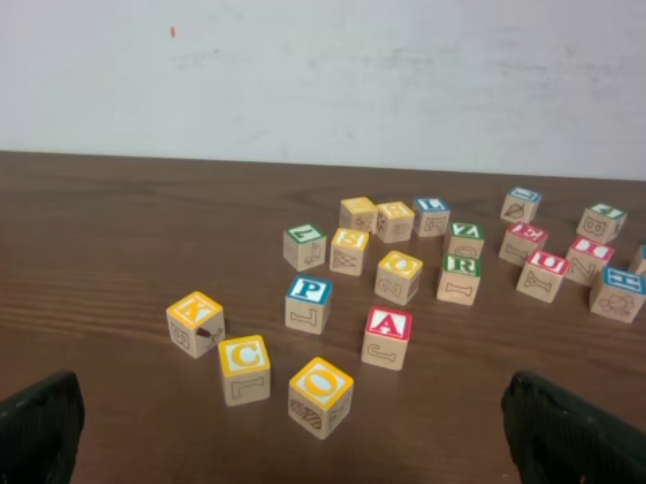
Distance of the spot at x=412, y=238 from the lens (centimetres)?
46.6 cm
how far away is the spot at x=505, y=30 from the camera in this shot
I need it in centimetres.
52.8 cm
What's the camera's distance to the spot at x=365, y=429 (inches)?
10.8 in
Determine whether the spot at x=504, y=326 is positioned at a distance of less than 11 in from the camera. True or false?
false
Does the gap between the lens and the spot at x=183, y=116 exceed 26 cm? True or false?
true
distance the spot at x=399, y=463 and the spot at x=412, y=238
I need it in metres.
0.252 m
